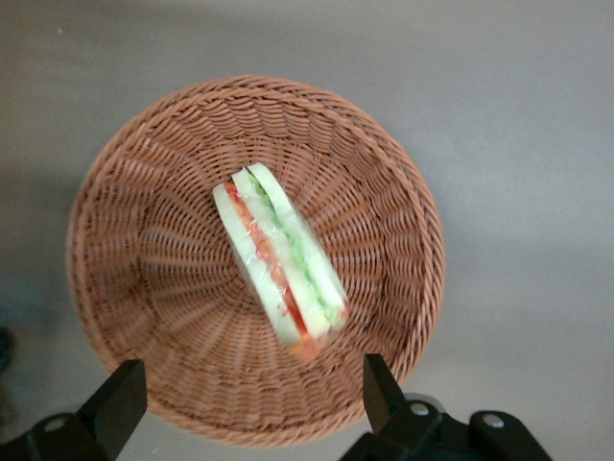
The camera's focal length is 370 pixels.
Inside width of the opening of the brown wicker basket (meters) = 0.275
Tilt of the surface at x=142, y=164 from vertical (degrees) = 28
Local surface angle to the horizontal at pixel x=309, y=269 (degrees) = 42
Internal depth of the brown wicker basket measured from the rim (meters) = 0.045
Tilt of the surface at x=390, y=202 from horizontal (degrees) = 63
